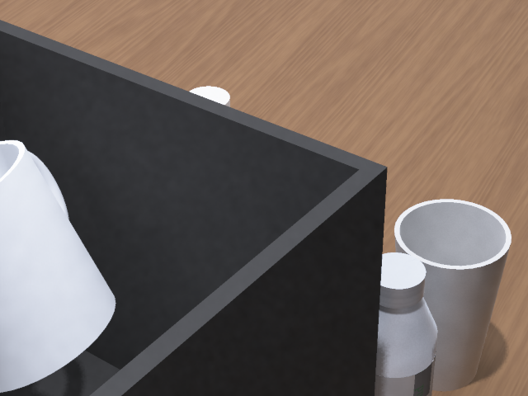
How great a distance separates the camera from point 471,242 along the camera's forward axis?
71.0 cm

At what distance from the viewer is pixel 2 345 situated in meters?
0.544

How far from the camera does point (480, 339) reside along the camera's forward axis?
70.0cm

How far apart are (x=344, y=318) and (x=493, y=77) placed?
21.16 inches

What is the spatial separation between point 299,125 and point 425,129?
0.340 ft

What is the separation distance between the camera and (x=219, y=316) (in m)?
0.449

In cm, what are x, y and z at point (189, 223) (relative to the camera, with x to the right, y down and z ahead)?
(-3.9, 1.3, 61.9)

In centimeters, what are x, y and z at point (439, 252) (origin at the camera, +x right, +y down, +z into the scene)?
(10.7, 3.3, 71.9)

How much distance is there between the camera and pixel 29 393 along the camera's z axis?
28.23 inches

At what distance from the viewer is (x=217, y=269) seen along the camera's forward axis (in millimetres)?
623

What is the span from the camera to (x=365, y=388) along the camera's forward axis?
1.951ft

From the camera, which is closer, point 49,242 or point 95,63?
point 49,242

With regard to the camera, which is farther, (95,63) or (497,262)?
(497,262)

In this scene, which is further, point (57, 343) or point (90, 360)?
point (90, 360)

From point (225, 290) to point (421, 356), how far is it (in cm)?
19.1

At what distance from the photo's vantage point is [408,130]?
96.1 centimetres

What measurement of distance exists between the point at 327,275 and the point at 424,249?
21.3 cm
